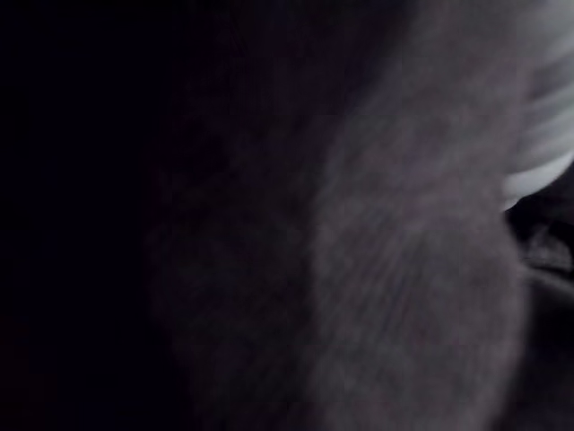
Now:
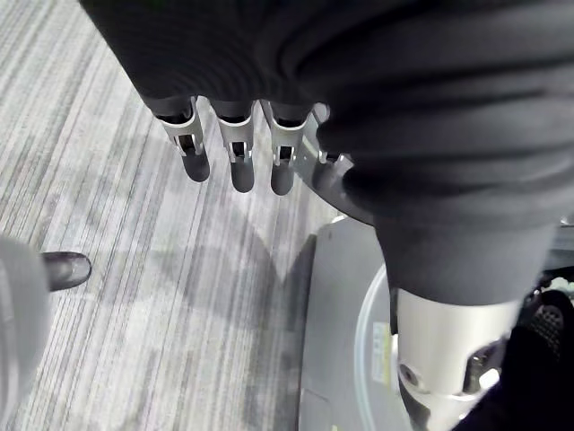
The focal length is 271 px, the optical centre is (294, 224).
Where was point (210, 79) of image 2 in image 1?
moved
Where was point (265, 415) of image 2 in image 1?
out of view
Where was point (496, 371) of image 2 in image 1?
moved
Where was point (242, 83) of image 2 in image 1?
moved
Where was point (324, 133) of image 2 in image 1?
moved
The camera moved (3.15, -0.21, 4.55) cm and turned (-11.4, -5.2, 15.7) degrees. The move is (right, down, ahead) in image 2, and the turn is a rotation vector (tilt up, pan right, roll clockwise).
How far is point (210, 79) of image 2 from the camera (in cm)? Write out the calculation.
Match in image 1: it moved, so can't triangulate
Depth by eye: about 7.3 cm
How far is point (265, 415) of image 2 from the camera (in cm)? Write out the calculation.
Match in image 1: out of view, so can't triangulate
Depth by eye: about 59.6 cm
